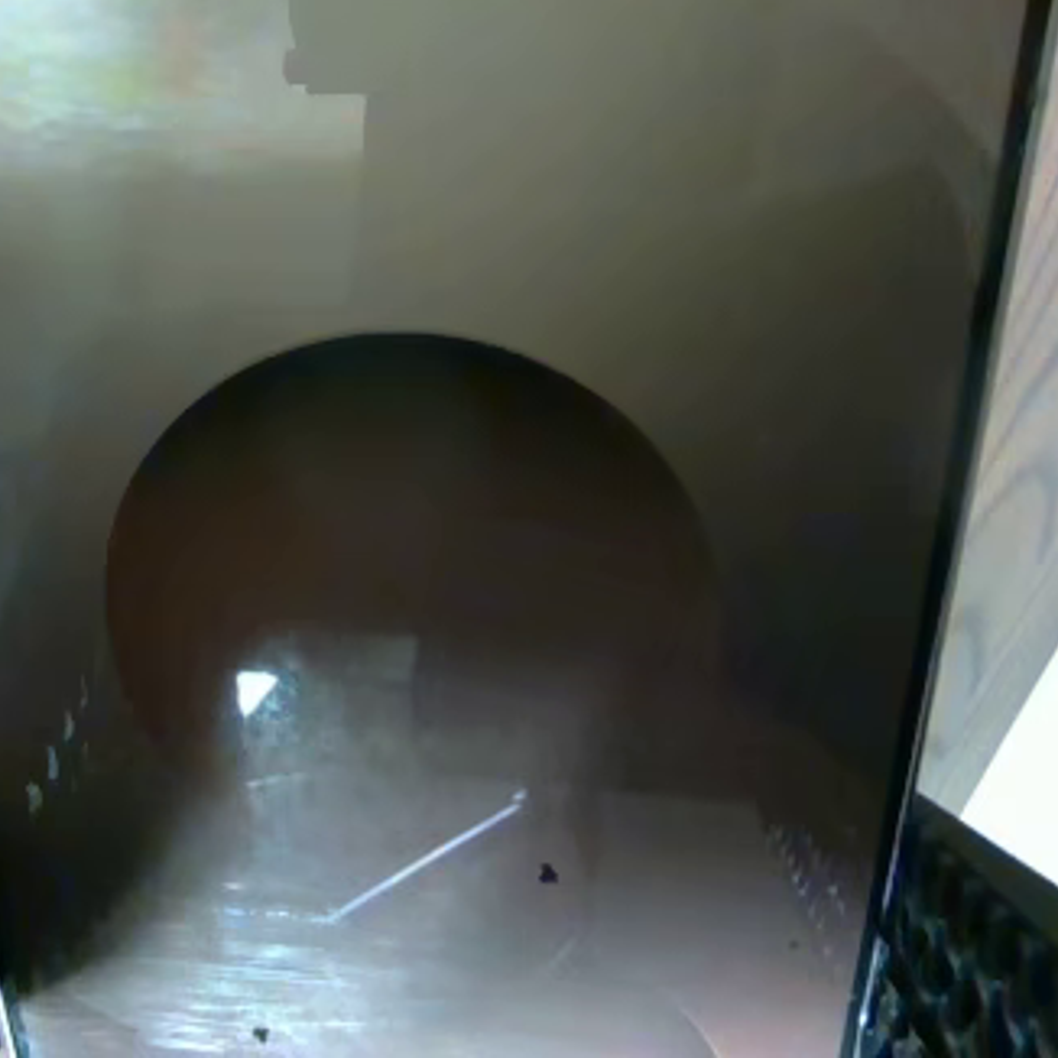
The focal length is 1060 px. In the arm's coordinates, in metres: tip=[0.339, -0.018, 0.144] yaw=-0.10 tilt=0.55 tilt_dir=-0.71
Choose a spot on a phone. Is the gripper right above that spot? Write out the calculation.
Phone: pixel (420, 225)
Spot straight below the gripper: (439, 845)
Offset right in the image ≈ 0.008 m
Offset up in the image ≈ 0.050 m
Image right, in the arm's axes = (cos(yaw), sin(yaw)) = (cos(-0.10), sin(-0.10)) = (0.995, -0.100)
Image up, in the arm's axes = (-sin(yaw), cos(yaw)) = (0.100, 0.995)
Move = offset right * image right + offset up * image up = 0.008 * (0.995, -0.100) + 0.050 * (0.100, 0.995) = (0.013, 0.049) m
Goal = tip + move = (0.339, -0.018) + (0.013, 0.049) = (0.352, 0.031) m
Distance to move = sqrt(0.013^2 + 0.049^2) = 0.051 m
Lined up (within 0.02 m)? 0.051 >= 0.02, so no
